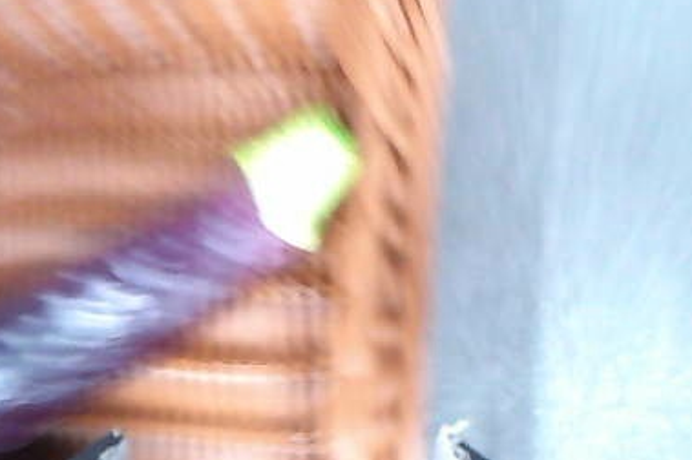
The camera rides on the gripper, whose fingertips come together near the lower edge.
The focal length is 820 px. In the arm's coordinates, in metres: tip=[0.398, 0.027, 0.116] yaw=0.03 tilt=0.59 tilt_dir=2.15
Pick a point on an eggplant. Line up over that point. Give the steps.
Eggplant: pixel (64, 334)
Spot straight below the gripper: (369, 440)
Gap right in the picture ≈ -0.081 m
Gap up in the picture ≈ 0.025 m
Picture right, in the arm's axes = (cos(yaw), sin(yaw)) = (cos(0.03), sin(0.03)) = (1.000, 0.030)
Picture up, in the arm's axes = (-sin(yaw), cos(yaw)) = (-0.030, 1.000)
Move = gap right × picture right + gap up × picture up = -0.081 × (1.000, 0.030) + 0.025 × (-0.030, 1.000) = (-0.082, 0.023) m
Goal = tip + move = (0.398, 0.027) + (-0.082, 0.023) = (0.316, 0.050) m
Distance to move = √((-0.082)² + 0.023²) = 0.085 m
Lined up to begin with (within 0.02 m)? 0.085 ≥ 0.02, so no
